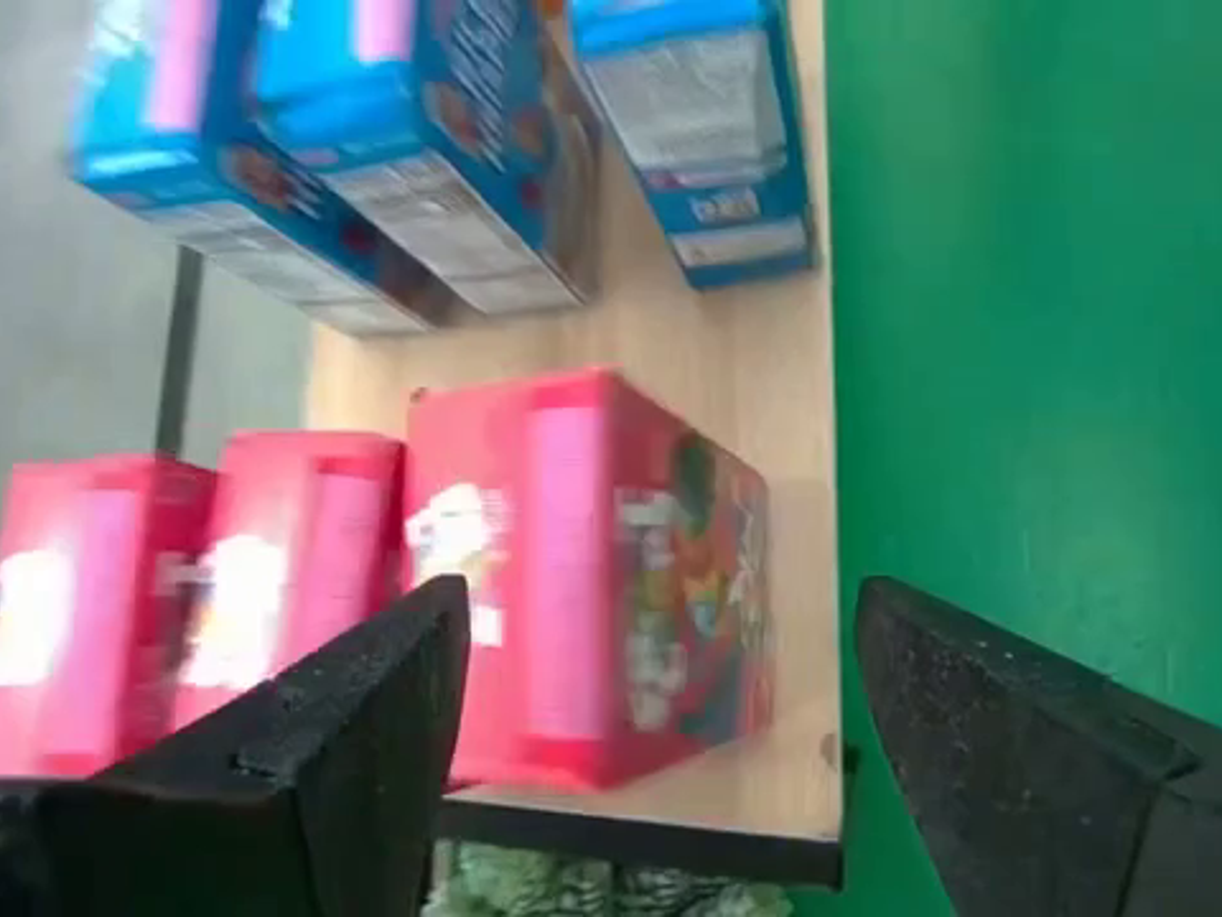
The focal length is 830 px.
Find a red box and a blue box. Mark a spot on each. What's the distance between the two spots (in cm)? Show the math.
Red box: pixel (100, 543), depth ≈ 17.5 cm
Blue box: pixel (688, 59), depth ≈ 16.1 cm
Gap in the image plane ≈ 15.7 cm
Depth gap = 17.5 − 16.1 = 1.4 cm
Distance = √(gap in the image plane² + depth gap²) = √(15.7² + 1.4²) = 15.8 cm
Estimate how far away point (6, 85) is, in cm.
204.8
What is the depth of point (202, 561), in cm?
19.1
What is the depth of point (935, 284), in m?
0.389
